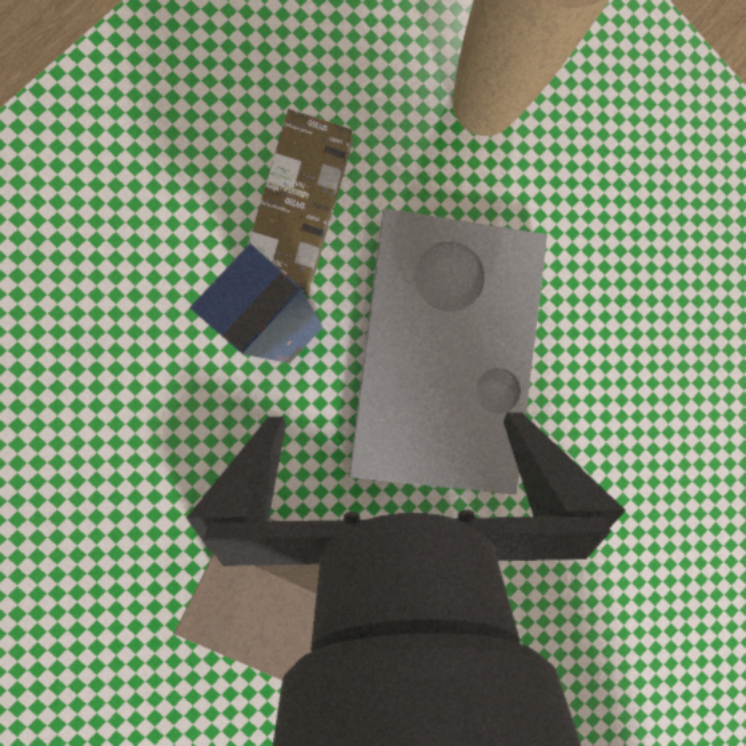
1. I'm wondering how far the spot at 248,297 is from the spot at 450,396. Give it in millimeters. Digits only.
146
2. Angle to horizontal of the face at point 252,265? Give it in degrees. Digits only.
0
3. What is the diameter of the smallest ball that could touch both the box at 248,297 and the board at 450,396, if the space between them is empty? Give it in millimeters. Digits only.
31
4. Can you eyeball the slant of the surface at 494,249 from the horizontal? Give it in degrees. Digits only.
0
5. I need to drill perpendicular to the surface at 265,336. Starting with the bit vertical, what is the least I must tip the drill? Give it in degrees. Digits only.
89
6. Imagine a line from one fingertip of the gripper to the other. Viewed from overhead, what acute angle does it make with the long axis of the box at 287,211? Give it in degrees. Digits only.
73
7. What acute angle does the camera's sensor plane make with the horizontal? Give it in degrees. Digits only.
4
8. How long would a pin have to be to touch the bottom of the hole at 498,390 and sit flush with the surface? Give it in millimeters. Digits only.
6
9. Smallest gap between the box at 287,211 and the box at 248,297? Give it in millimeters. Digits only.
7
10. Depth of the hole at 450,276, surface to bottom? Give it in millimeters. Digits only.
5
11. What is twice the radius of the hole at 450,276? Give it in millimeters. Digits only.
47
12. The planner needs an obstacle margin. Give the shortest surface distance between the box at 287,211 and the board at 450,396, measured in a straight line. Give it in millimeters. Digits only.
34
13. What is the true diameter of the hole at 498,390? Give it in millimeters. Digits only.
31
